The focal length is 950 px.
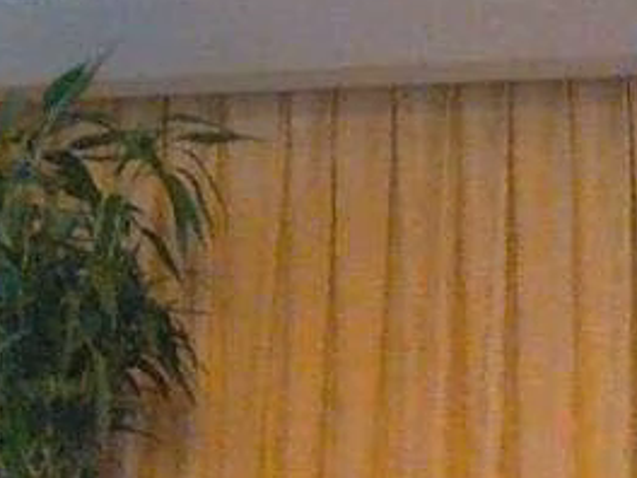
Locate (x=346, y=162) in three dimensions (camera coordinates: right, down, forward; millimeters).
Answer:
(84, -222, 2950)

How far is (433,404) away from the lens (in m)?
2.664

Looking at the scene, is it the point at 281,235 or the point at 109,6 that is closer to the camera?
the point at 109,6

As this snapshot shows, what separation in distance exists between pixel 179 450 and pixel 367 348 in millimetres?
634

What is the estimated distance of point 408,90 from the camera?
9.787 ft

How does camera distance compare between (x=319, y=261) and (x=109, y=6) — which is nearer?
(x=109, y=6)

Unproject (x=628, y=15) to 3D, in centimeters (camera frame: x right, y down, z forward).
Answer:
(76.3, -54.1, 244.3)

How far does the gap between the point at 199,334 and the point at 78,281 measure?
0.757 metres

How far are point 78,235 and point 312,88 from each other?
96.0cm

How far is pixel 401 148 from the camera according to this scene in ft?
9.618

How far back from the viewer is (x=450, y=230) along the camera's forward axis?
282.4 cm

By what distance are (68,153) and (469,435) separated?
51.50 inches

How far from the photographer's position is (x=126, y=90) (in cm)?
301.2

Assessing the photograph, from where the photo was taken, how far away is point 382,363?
9.025 ft

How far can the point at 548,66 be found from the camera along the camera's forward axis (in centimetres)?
277.1

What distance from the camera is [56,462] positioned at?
2.131m

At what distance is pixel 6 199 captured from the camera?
2.245 meters

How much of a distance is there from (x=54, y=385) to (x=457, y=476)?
1171mm

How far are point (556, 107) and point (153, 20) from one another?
3.887 ft

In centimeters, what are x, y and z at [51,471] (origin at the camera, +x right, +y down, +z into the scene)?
(-61.1, 53.2, 212.1)
